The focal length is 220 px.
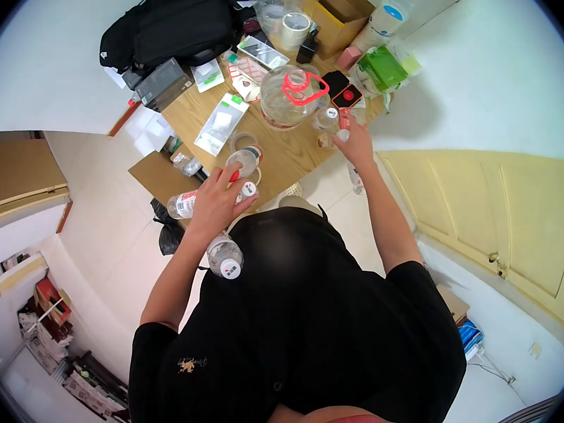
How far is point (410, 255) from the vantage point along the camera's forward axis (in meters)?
0.372

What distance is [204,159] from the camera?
73.2 centimetres

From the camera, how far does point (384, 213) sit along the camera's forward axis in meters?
0.427

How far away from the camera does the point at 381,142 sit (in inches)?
50.29

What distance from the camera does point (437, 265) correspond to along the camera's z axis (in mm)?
1419

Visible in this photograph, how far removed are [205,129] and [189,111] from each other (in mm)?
112

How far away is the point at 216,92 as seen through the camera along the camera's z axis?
0.688 meters

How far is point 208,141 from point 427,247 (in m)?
1.811

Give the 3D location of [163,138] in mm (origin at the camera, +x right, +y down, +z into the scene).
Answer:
(-702, -438, 1092)

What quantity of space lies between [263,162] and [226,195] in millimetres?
410

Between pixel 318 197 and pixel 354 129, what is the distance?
104.7cm

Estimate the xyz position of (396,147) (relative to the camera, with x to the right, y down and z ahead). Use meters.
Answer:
(0.720, -0.405, 1.184)

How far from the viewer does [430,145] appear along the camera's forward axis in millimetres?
863

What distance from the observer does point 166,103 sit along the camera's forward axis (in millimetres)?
674

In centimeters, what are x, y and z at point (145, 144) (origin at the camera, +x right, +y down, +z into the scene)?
(-92.5, -46.2, 120.0)

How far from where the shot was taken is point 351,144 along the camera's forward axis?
51.3 centimetres

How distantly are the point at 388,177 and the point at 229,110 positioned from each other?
1401 mm
